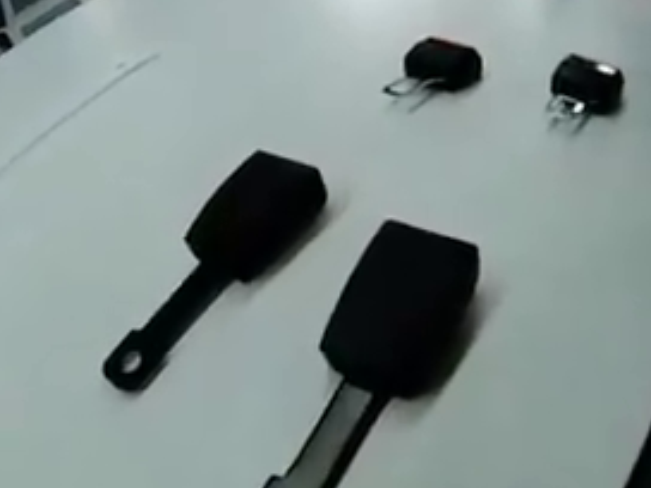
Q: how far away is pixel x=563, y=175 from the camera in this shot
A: 284 mm
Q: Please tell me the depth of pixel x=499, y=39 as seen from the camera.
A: 422 mm
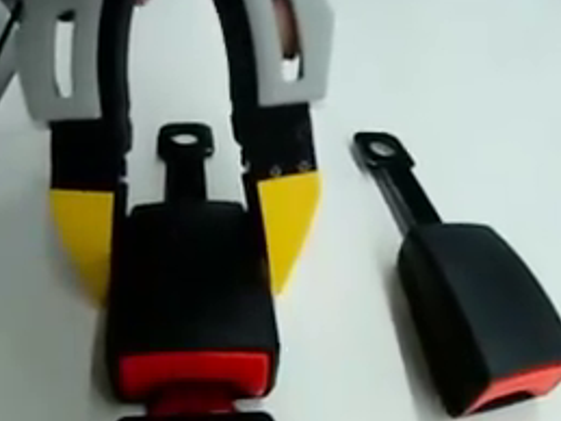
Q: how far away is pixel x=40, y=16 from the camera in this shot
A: 114 mm
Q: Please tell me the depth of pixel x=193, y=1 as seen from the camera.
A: 416 mm
